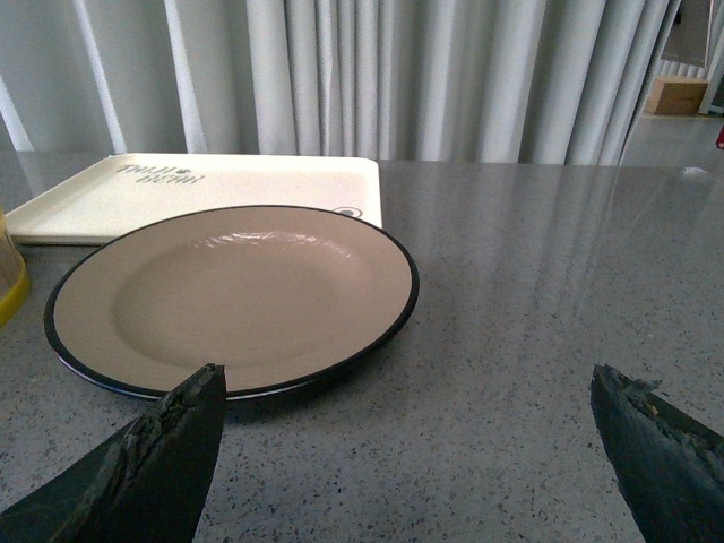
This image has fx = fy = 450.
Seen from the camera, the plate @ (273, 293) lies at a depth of 335 millimetres.
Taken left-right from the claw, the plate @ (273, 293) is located 75 millimetres left.
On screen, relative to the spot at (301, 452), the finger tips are higher.
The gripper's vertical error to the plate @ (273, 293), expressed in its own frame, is 109 millimetres down.
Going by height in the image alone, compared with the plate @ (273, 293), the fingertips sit lower.
